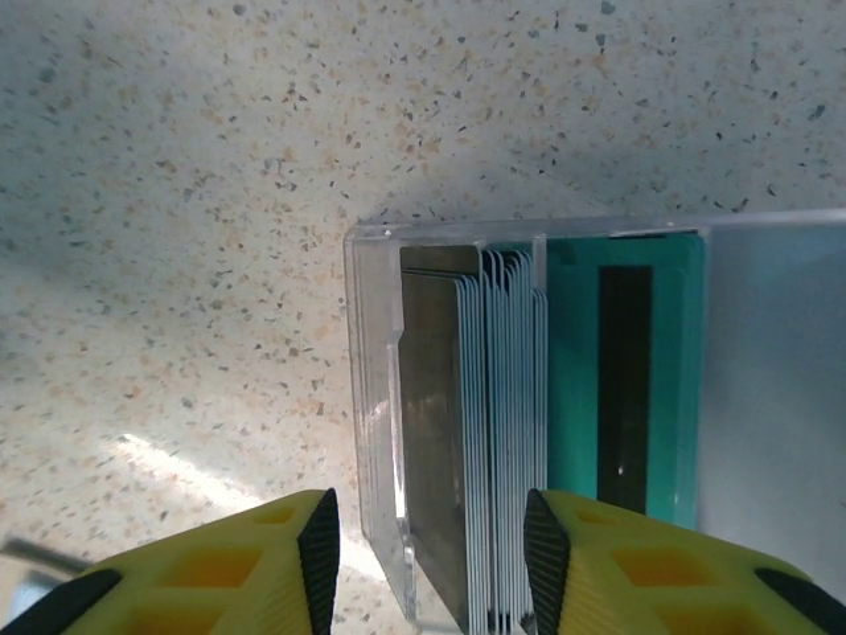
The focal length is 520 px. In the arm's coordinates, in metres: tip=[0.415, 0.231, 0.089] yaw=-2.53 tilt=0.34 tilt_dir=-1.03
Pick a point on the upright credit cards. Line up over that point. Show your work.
Upright credit cards: pixel (501, 438)
Where the gripper would land: (426, 398)
Offset right in the picture ≈ 0.016 m
Offset up in the picture ≈ 0.007 m (measured in the arm's xy plane; from this camera angle, the point appears below the landing spot)
Picture right, in the arm's axes = (cos(yaw), sin(yaw)) = (cos(-2.53), sin(-2.53)) = (-0.819, -0.574)
Picture up, in the arm's axes = (-sin(yaw), cos(yaw)) = (0.574, -0.819)
Move = offset right * picture right + offset up * picture up = 0.016 * (-0.819, -0.574) + 0.007 * (0.574, -0.819) = (-0.009, -0.015) m
Target = tip + move = (0.415, 0.231) + (-0.009, -0.015) = (0.406, 0.216) m
Length of the move = sqrt((-0.009)^2 + (-0.015)^2) = 0.017 m
Lined up before moving (within 0.02 m)? 0.017 < 0.02, so yes
